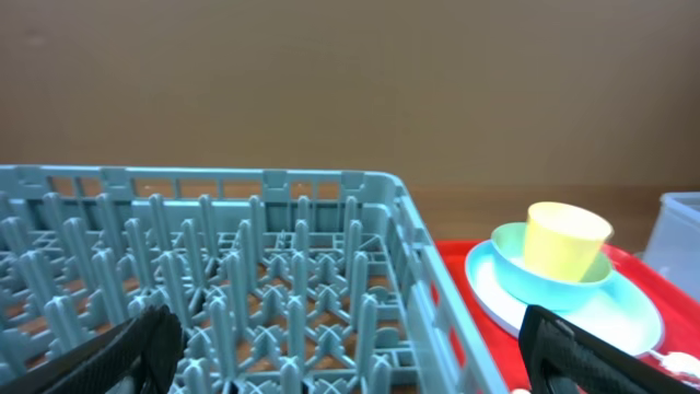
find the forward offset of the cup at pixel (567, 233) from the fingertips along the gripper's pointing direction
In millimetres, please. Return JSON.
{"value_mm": 220}

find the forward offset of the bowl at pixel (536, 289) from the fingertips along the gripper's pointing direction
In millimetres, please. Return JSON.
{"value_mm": 203}

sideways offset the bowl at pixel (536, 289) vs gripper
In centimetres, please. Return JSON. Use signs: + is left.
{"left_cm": -18.4}

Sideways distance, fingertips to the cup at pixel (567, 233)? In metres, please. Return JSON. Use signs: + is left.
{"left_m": -0.209}

